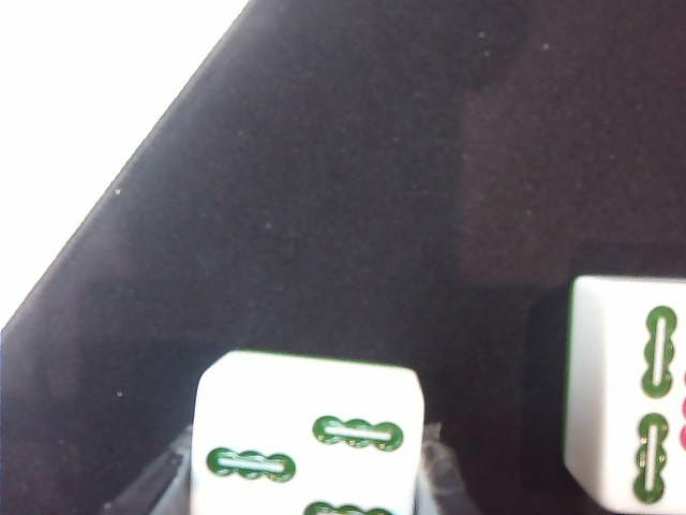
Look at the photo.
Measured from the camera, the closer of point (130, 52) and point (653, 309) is point (653, 309).
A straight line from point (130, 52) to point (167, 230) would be 1.7 in long.
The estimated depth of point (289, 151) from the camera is 4.4 in.
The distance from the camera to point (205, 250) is 4.5 in.
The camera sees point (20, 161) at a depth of 4.7 in.
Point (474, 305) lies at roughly 4.4 in from the camera.
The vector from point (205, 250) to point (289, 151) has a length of 1.2 in.
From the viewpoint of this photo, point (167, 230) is 4.5 in away.
